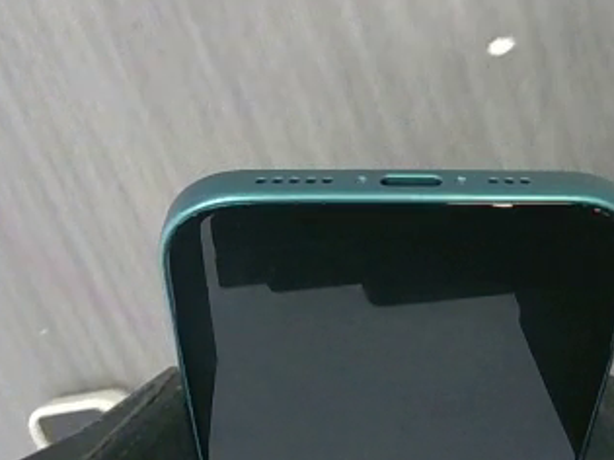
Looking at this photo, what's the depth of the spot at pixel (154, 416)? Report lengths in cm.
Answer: 11.6 centimeters
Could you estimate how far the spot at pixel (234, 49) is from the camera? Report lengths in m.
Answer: 0.227 meters
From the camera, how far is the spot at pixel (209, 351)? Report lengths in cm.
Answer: 11.9 centimeters
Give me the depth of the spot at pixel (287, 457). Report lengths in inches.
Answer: 5.1 inches
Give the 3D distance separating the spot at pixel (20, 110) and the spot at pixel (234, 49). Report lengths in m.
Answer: 0.108 meters
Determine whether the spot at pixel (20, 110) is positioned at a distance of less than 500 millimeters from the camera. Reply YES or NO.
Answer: YES
